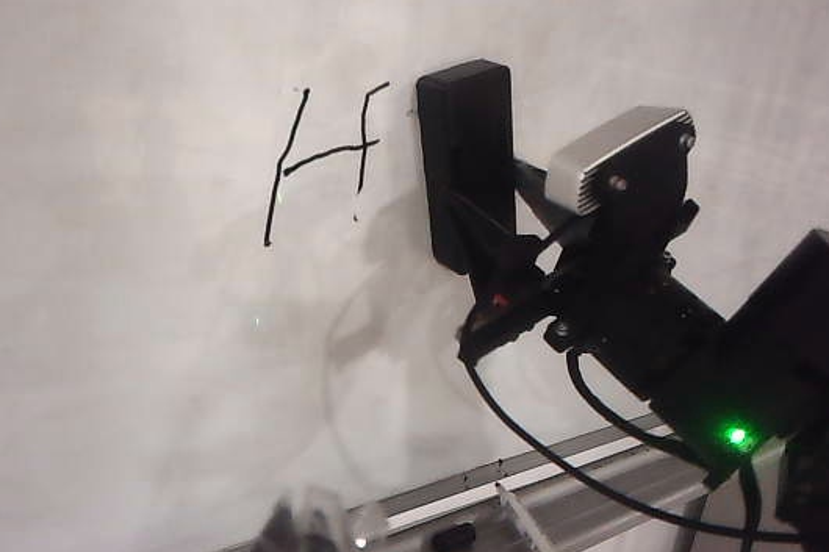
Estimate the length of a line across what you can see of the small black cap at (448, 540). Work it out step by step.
Real size ≈ 3.9 cm
Edge pixels: (429, 546), (476, 533)
Apparent size = sqrt((476 - 429)^2 + (546 - 533)^2) = 49 px
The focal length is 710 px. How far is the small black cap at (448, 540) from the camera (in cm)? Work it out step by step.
Distance = focal length * real size / apparent size = 710 * 3.9 / 49 = 56.5 cm
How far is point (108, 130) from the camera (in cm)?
32.2
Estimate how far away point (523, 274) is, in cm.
35.5
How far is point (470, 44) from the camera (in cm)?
41.7
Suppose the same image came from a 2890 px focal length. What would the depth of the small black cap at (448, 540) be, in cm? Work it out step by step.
Distance = focal length * real size / apparent size = 2890 * 3.9 / 49 = 230.0 cm
